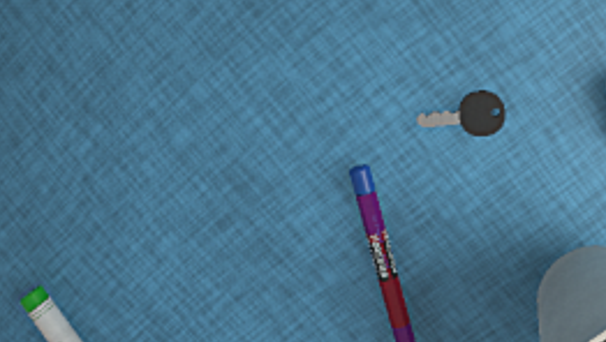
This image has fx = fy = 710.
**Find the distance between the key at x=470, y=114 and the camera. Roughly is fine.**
~0.33 metres.

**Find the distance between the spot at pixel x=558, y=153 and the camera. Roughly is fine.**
~0.33 metres.

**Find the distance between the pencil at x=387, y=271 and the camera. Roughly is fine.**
~0.35 metres.

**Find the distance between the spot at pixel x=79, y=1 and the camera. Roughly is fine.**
~0.35 metres.

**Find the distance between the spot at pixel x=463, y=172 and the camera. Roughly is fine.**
~0.34 metres.

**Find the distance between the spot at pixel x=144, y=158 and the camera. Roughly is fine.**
~0.36 metres.

